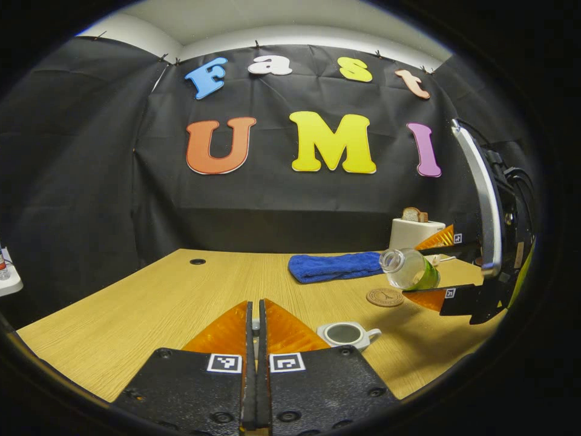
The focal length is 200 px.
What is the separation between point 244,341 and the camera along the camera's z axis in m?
0.085

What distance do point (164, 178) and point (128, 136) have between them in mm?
324

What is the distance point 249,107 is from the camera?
2.313ft

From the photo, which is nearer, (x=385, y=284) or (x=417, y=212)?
(x=385, y=284)

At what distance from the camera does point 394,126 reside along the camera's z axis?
2.237ft

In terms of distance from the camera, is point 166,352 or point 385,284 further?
point 385,284

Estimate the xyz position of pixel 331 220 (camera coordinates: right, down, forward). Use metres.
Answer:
(0.154, 0.011, 0.704)

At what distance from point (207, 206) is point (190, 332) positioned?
56.8 centimetres

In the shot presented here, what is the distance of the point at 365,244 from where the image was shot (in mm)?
719

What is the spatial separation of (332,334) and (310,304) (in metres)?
0.164

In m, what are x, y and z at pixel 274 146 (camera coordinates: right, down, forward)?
(-0.052, -0.315, 0.701)

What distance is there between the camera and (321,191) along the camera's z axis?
70.0 centimetres

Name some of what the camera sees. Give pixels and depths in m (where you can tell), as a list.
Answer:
- teapot (347, 335): 0.182 m
- water bottle (409, 269)

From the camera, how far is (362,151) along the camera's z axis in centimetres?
69.4

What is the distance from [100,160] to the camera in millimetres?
444

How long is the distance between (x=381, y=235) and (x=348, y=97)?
27.11 inches

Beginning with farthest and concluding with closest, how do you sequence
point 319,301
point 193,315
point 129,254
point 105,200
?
point 129,254 → point 105,200 → point 319,301 → point 193,315

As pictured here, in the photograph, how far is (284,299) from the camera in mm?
365
